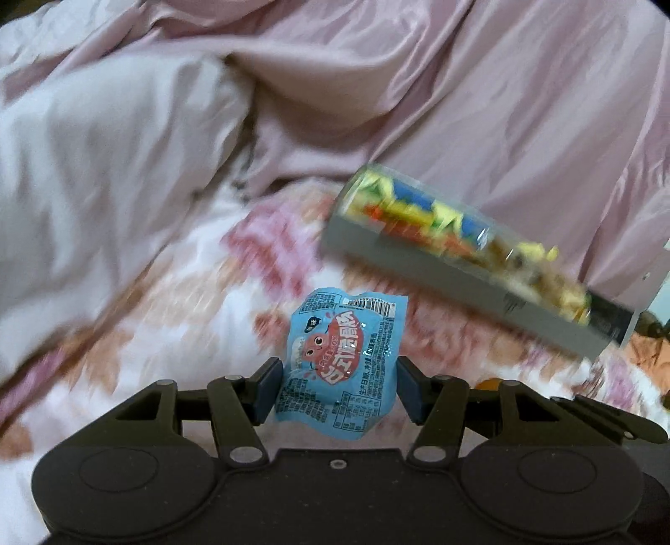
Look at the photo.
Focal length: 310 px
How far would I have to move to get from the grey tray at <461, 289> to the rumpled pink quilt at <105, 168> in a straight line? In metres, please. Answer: Going straight from the grey tray at <461, 289> to the rumpled pink quilt at <105, 168> covers 0.295 metres.
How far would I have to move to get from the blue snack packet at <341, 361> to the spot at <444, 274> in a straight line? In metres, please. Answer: Going straight from the blue snack packet at <341, 361> to the spot at <444, 274> covers 0.152 metres.
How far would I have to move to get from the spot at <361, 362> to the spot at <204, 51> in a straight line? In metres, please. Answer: Going straight from the spot at <361, 362> to the spot at <204, 51> covers 0.298 metres.
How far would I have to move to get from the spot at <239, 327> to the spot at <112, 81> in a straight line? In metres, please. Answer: Going straight from the spot at <239, 327> to the spot at <112, 81> covers 0.220 metres.
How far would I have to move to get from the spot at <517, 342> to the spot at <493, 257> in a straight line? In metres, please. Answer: Going straight from the spot at <517, 342> to the spot at <493, 257> covers 0.103 metres.
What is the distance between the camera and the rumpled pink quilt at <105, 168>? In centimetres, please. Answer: The rumpled pink quilt at <105, 168> appears at a camera distance of 15.1 centimetres.
